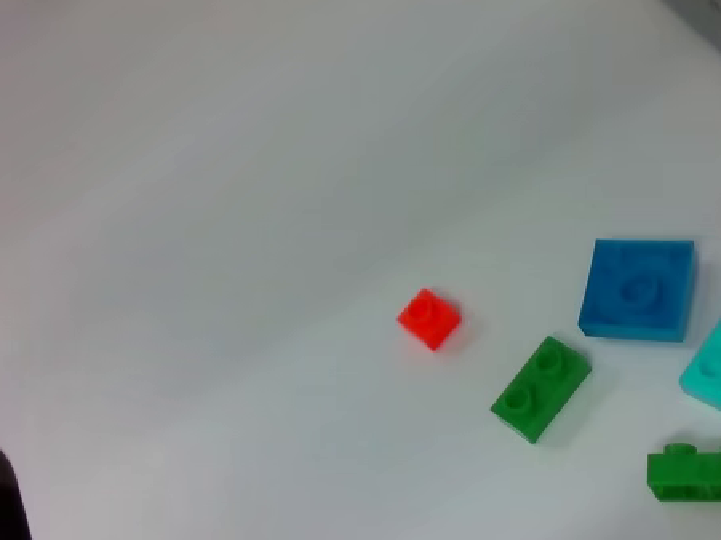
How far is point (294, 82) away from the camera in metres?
0.435

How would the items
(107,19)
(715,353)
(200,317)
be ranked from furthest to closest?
(107,19)
(200,317)
(715,353)

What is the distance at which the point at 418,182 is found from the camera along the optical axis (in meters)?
0.376

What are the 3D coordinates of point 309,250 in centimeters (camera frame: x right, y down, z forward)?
(-2.0, -0.8, 38.7)

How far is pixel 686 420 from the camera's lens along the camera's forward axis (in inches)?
11.21

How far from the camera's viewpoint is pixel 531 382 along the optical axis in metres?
0.304

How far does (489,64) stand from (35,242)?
0.229 meters

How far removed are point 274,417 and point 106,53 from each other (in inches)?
9.67

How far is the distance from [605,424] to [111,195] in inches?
10.38

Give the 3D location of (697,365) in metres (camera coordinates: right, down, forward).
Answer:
(0.099, 0.028, 0.280)

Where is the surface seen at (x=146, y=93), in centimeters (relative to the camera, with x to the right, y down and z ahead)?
(-10.3, -8.5, 48.2)

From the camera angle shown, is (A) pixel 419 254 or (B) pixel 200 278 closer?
(A) pixel 419 254

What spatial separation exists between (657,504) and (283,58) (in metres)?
0.265

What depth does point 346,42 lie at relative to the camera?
43.2cm

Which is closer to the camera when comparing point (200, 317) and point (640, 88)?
point (640, 88)

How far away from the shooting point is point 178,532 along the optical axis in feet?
1.158

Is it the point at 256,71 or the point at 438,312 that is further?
the point at 256,71

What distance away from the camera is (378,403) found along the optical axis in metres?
0.338

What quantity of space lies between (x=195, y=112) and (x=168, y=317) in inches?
4.17

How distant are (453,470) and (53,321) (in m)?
0.211

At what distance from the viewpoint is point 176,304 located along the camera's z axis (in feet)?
1.334

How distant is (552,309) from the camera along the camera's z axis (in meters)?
0.323

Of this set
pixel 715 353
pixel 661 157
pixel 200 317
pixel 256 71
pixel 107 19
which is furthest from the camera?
pixel 107 19
